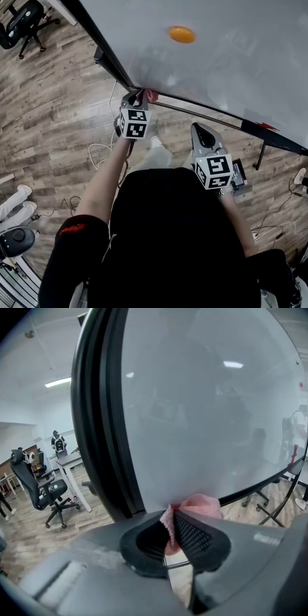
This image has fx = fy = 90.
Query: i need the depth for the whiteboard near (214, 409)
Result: 75 millimeters
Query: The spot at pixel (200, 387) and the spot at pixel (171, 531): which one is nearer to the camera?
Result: the spot at pixel (200, 387)
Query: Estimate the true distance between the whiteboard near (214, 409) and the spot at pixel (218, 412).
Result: 6 millimeters
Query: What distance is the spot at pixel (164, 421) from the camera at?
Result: 80 millimeters
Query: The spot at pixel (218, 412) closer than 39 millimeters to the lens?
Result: nope
